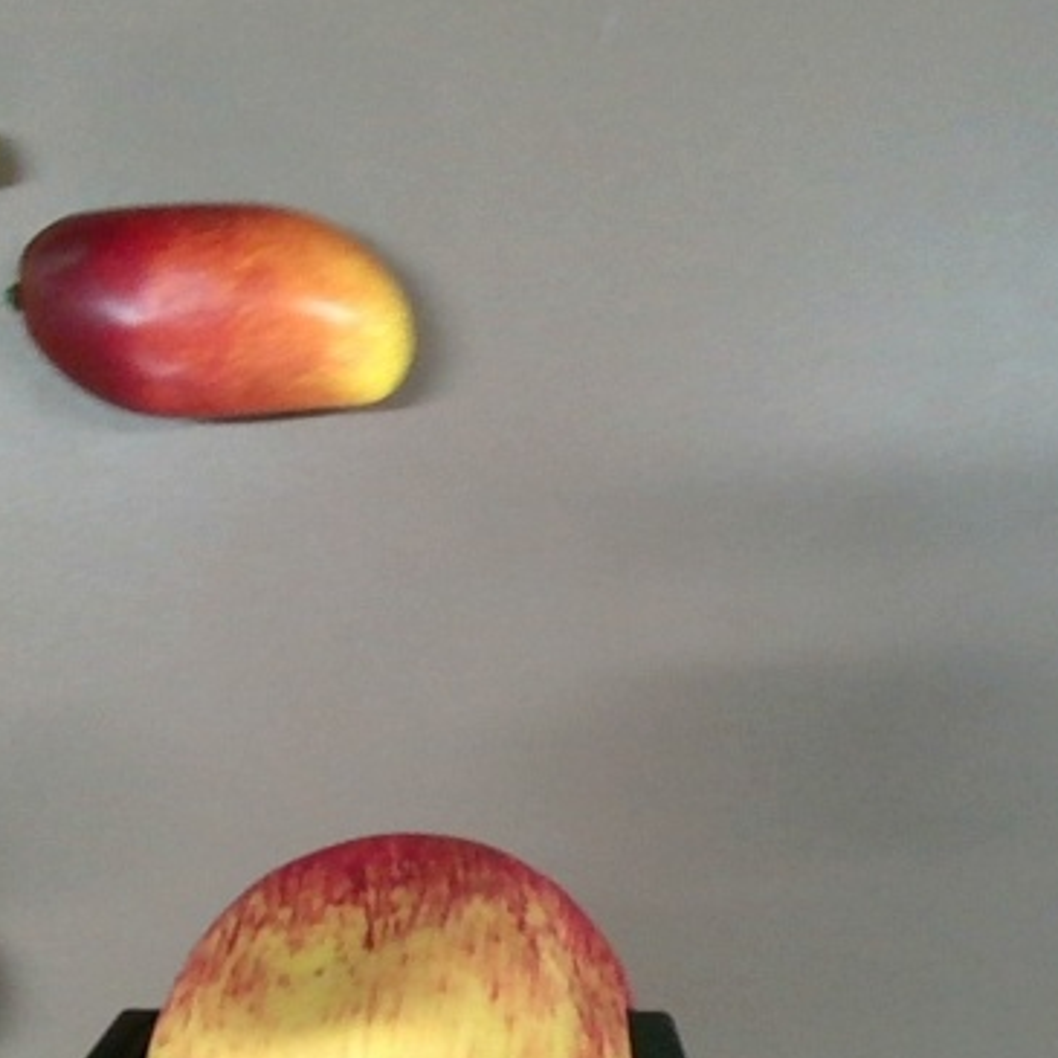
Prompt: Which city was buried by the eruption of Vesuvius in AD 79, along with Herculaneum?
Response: Pompeii was buried by the eruption.

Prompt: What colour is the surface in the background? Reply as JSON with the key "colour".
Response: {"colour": "grey"}

Prompt: Give me the longest visible dimension of the red-yellow mango-like fruit near (x=215, y=308). Use cm.
Response: Around 11.9 centimetres, longest side.

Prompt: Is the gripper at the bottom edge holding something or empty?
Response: Holding something

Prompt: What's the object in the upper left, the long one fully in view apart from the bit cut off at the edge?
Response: A mango-like fruit

Prompt: How wide must the gripper open to fit around the red-yellow mango-like fruit near (x=215, y=308) in cm?
Response: Probably around 6.3 centimetres.

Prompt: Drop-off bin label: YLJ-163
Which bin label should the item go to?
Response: YLJ-163

